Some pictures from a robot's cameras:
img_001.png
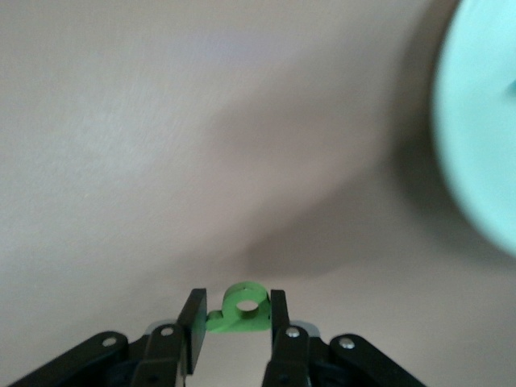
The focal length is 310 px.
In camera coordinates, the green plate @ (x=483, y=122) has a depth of 17cm.
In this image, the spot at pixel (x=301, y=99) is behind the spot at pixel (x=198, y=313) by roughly 3cm.
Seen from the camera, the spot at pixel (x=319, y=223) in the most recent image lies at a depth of 19cm.
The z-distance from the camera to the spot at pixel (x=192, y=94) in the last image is 17cm.
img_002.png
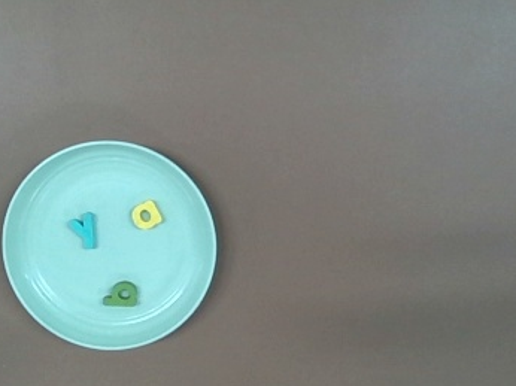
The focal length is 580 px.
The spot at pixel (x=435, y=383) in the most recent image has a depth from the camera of 59cm.
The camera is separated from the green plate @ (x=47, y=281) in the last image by 54cm.
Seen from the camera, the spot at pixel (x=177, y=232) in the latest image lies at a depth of 54cm.
